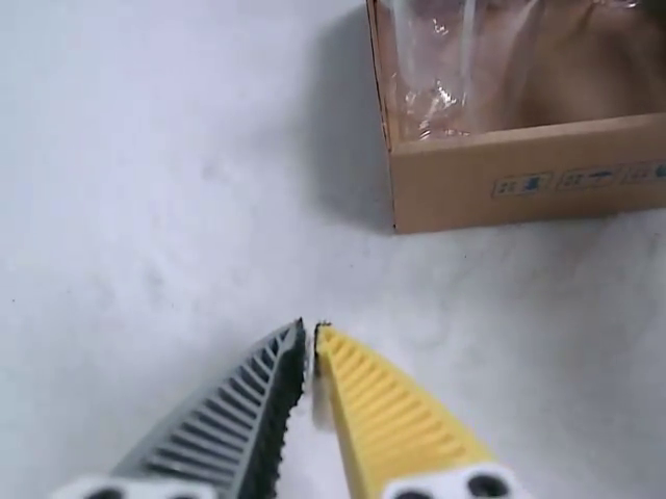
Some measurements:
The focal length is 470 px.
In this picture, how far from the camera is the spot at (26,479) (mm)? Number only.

172

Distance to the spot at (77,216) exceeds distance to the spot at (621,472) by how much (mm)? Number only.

81

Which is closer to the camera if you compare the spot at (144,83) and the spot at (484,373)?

spot at (484,373)

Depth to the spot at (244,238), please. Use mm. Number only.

199

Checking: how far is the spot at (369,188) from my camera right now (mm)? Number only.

198

